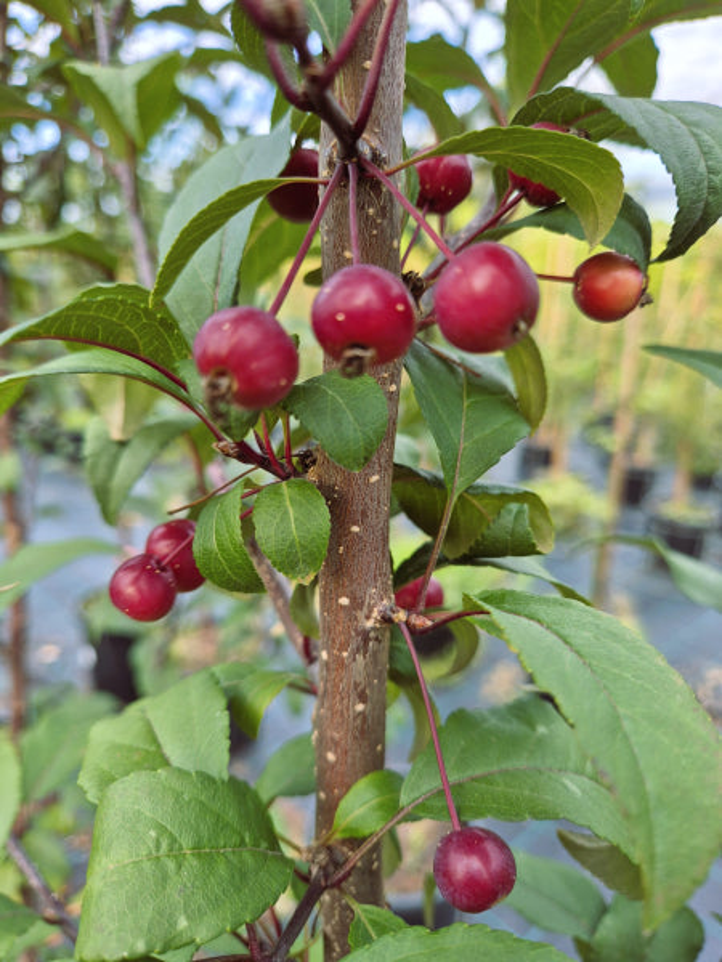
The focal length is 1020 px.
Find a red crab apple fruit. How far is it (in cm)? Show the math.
Pixel: (486, 299)
Edge pixels: (462, 350), (509, 247)
Size in the image = √((509 - 462)² + (350 - 247)²) = 113 px
Physical size ≈ 1.6 cm
Distance = focal length · physical size / size in the image = 1020 · 1.6 / 113 = 14.4 cm
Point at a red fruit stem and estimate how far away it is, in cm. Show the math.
Pixel: (432, 727)
Edge pixels: (403, 622), (458, 829)
Size in the image = √((458 - 403)² + (829 - 622)²) = 214 px
Physical size ≈ 3.8 cm
Distance = focal length · physical size / size in the image = 1020 · 3.8 / 214 = 18.1 cm
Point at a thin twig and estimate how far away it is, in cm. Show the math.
Pixel: (42, 890)
Edge pixels: (8, 839), (74, 943)
Size in the image = √((74 - 8)² + (943 - 839)²) = 123 px
Physical size ≈ 3.0 cm
Distance = focal length · physical size / size in the image = 1020 · 3.0 / 123 = 24.9 cm
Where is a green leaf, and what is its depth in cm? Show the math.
Pixel: (456, 946)
Edge pixels: (347, 956), (568, 957)
Size in the image = √((568 - 347)² + (957 - 956)²) = 221 px
Physical size ≈ 3.7 cm
Distance = focal length · physical size / size in the image = 1020 · 3.7 / 221 = 17.1 cm
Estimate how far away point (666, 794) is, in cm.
13.8
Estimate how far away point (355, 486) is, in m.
0.186
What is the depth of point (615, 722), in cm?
14.4
